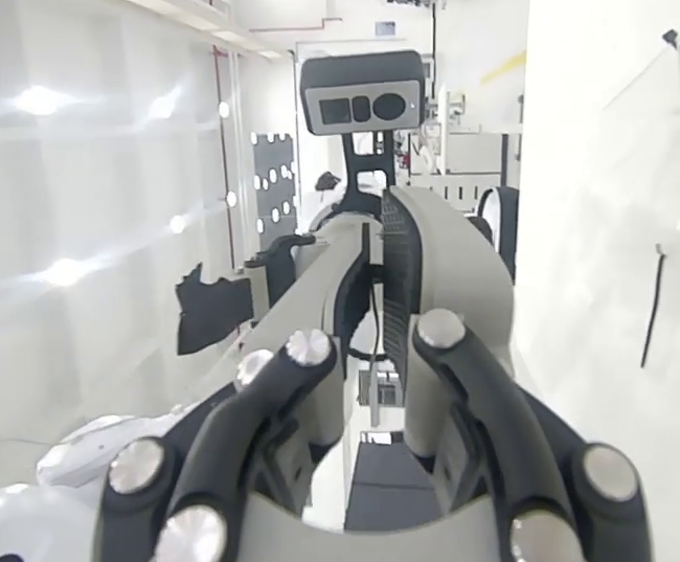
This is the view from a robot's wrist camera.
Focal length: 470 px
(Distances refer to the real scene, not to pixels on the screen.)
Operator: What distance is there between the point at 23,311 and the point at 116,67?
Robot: 4073 millimetres
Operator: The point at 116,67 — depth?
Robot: 7649 millimetres
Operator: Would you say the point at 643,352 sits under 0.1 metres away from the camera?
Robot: nope
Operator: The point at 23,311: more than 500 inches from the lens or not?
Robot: nope
